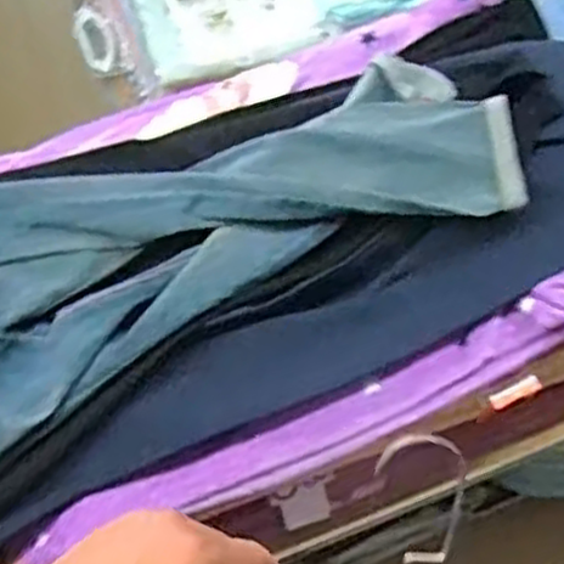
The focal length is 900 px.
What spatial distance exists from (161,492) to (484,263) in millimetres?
386

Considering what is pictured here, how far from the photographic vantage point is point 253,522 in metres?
0.987

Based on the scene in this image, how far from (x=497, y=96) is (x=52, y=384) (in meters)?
0.509

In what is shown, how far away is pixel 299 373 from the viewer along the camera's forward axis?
88.1 centimetres

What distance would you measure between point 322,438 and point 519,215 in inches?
11.81

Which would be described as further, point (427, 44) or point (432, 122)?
point (427, 44)

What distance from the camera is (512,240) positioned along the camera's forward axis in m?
0.906

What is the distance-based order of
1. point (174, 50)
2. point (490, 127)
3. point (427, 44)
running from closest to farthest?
point (490, 127) < point (427, 44) < point (174, 50)

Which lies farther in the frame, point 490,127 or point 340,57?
point 340,57

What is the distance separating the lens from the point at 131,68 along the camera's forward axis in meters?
1.232

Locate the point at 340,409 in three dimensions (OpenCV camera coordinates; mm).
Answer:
(58, 123, 878)

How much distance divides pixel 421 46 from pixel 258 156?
265 mm

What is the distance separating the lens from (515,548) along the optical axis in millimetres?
1443

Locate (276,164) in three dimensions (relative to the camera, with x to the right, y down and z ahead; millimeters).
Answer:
(-5, -116, 892)

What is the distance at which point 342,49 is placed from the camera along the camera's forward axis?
1.065 meters

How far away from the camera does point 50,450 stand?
852 mm

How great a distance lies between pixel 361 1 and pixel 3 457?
0.675 metres

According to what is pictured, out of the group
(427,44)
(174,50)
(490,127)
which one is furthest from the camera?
(174,50)

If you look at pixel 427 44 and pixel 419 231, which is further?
pixel 427 44

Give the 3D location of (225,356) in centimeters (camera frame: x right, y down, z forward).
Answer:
(-5.3, 7.1, 87.6)

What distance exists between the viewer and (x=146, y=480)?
2.853 feet

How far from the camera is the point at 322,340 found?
884 mm

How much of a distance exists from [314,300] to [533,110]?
299 millimetres
